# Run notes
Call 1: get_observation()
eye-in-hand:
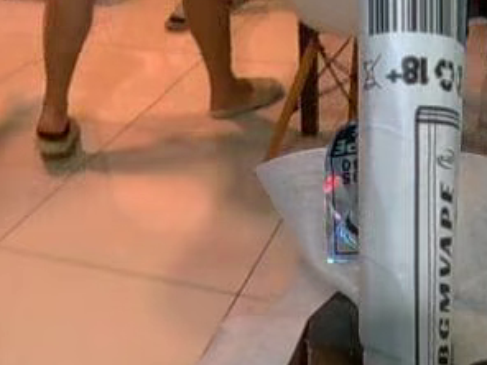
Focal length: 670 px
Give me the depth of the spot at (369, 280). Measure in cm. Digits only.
7.8
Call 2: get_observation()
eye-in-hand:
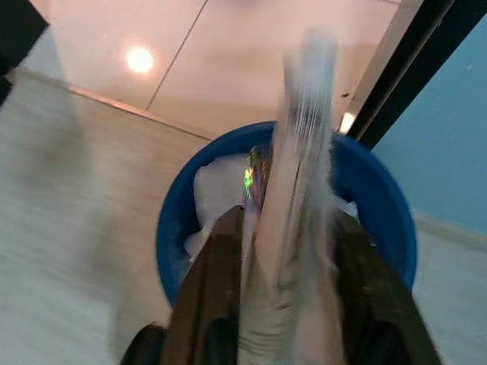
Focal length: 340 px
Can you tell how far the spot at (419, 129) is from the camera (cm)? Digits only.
37.4
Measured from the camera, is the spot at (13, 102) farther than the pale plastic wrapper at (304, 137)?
yes
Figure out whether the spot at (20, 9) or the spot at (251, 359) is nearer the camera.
spot at (251, 359)
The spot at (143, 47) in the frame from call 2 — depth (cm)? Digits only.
81.0
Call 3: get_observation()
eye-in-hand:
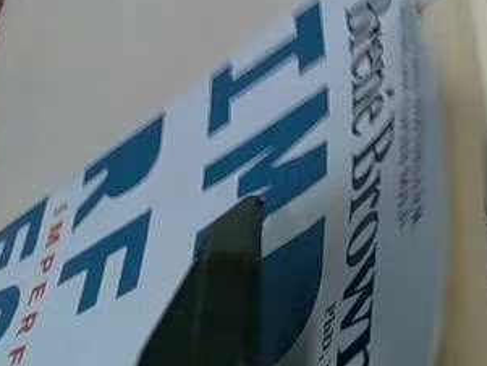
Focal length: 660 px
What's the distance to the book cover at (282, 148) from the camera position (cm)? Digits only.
14.0
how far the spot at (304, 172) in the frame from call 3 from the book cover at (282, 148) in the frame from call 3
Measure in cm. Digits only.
1.5
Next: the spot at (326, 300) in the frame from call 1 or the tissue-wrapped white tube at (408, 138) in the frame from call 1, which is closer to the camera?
tissue-wrapped white tube at (408, 138) in the frame from call 1
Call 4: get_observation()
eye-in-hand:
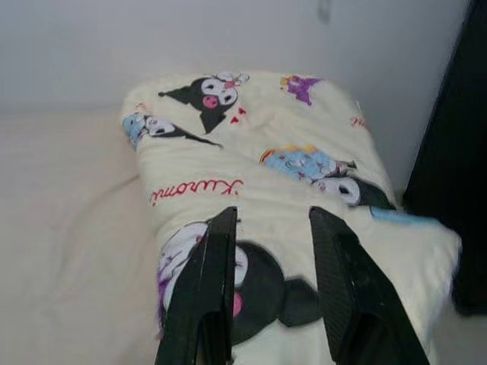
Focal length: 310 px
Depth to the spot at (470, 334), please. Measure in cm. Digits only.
82.6
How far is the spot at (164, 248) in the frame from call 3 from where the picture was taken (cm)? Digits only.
15.4
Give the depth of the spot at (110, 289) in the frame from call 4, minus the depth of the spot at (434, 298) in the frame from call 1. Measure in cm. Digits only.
40.0
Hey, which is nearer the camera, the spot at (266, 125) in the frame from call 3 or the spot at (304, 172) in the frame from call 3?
spot at (304, 172) in the frame from call 3
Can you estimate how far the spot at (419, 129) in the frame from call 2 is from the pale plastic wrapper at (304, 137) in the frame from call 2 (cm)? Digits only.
34.8
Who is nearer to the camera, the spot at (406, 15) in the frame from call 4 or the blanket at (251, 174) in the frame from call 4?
blanket at (251, 174) in the frame from call 4
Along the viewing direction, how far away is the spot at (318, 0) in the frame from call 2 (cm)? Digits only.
83.1
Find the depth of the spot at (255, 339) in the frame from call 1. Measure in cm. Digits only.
11.7
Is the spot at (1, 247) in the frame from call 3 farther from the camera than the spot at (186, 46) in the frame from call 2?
no
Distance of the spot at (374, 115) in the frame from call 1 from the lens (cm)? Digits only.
7.5
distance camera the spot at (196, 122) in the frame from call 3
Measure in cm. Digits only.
18.1
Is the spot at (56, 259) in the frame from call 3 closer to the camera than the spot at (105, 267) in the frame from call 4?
yes
